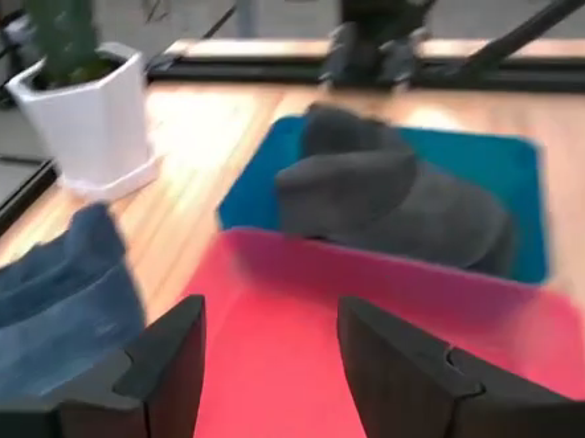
(1) In the photo, does the red tray at (x=279, y=429) sit to the right or to the left of the fingertips?
[A] right
[B] left
Solution: [A] right
(2) In terms of the image's left and right, which way does the grey hat at (x=368, y=199) go to reach the red tray at (x=279, y=429)?
[A] left
[B] right
Solution: [A] left
(3) Which direction on screen, down or up, brings the red tray at (x=279, y=429) to the denim hat at (x=41, y=312)?
[A] down
[B] up
Solution: [B] up
(4) Is the claw currently positioned left of the denim hat at (x=41, y=312)?
[A] No
[B] Yes
Solution: [A] No
